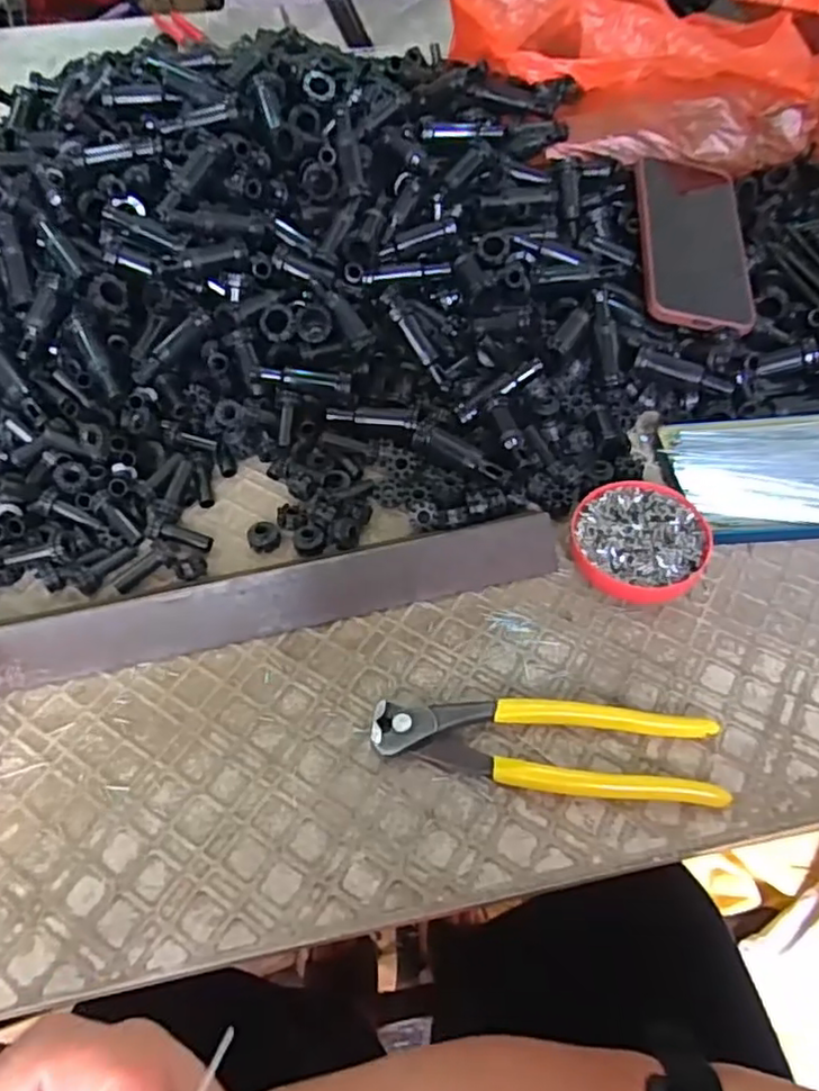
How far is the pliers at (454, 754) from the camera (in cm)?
34.7
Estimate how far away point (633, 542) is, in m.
0.403
